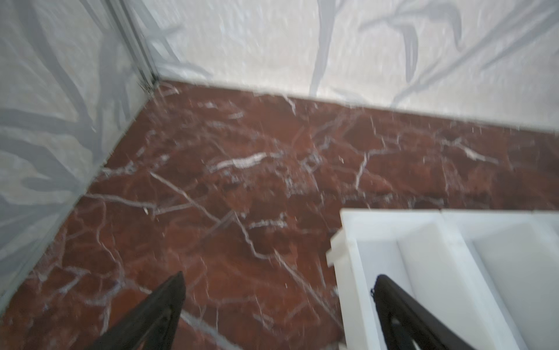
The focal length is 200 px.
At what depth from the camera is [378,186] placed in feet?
1.11

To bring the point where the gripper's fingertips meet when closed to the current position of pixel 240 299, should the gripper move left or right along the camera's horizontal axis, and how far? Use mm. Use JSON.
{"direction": "left", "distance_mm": 45}

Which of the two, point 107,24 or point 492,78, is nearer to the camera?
point 107,24

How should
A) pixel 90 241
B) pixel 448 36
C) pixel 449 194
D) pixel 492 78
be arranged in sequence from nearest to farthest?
1. pixel 90 241
2. pixel 449 194
3. pixel 448 36
4. pixel 492 78

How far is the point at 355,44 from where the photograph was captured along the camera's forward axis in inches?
15.68

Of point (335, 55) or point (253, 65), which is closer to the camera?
point (335, 55)

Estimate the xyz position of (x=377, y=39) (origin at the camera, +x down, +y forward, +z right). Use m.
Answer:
(-0.248, 0.390, 0.196)

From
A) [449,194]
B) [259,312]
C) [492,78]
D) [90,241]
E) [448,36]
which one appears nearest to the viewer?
[259,312]

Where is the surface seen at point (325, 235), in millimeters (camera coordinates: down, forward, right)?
(84, 285, 67)

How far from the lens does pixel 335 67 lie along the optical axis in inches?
17.12

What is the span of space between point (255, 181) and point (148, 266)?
17.5 cm

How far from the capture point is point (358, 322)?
0.628 ft

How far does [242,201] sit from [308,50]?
1.064ft

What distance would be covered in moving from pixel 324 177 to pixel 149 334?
29.8 cm

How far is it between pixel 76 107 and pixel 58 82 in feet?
0.13

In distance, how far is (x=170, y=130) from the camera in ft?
1.20

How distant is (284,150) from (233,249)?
7.11 inches

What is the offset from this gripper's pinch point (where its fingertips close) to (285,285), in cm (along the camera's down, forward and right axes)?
(8.1, 15.3, 0.9)

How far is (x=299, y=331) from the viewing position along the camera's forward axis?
22.4 cm

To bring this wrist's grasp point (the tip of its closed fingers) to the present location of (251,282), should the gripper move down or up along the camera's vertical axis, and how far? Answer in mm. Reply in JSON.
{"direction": "down", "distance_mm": 76}

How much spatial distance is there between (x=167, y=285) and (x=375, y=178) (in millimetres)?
344

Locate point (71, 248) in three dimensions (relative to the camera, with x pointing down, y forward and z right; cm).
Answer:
(8.8, 24.8, -26.2)

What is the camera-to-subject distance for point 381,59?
1.364 feet

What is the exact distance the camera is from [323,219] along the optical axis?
29.9 centimetres

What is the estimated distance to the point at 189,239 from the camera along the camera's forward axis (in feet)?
0.87

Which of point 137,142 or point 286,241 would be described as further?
point 137,142

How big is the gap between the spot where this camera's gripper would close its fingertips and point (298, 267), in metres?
0.18
